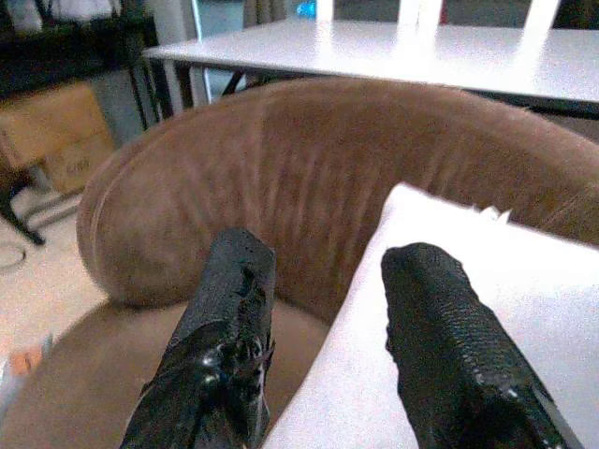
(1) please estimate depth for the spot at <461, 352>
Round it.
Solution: 6 centimeters
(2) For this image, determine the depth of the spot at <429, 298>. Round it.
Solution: 7 centimeters
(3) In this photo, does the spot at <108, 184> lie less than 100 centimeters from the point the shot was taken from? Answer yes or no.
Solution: Yes
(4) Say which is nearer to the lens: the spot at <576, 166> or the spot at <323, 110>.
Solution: The spot at <576, 166>
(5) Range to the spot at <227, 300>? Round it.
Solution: 7 centimeters
